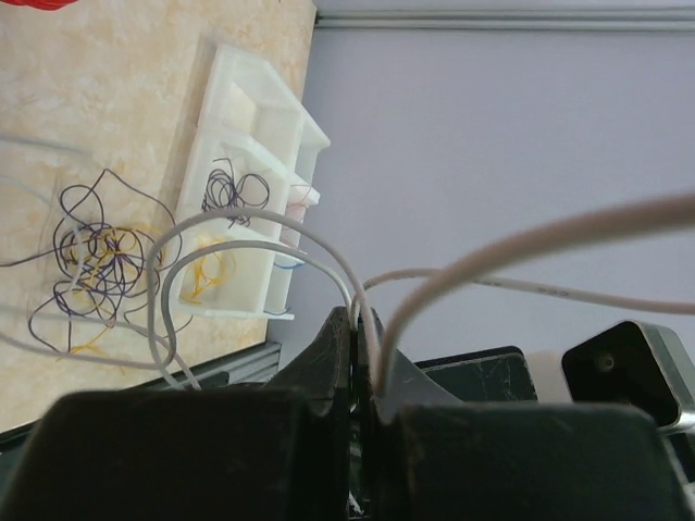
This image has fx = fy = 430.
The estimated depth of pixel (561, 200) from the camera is 81.0 cm.
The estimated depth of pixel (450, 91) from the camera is 86.5 cm.
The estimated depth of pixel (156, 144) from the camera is 53.2 cm.
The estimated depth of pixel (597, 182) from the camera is 79.3 cm.
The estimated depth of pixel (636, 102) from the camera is 77.4 cm.
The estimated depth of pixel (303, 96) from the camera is 95.9 cm.
